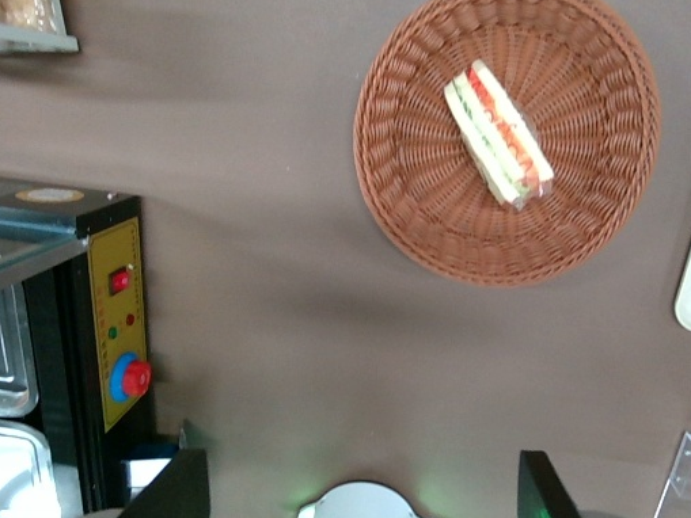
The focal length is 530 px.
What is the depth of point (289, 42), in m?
0.540
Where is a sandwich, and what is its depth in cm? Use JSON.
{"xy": [500, 133], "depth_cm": 47.0}
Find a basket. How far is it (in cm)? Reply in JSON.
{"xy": [417, 195], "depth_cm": 57.4}
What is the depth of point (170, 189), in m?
0.603
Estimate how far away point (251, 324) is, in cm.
65.7
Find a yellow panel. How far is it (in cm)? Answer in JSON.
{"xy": [110, 316], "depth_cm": 57.1}
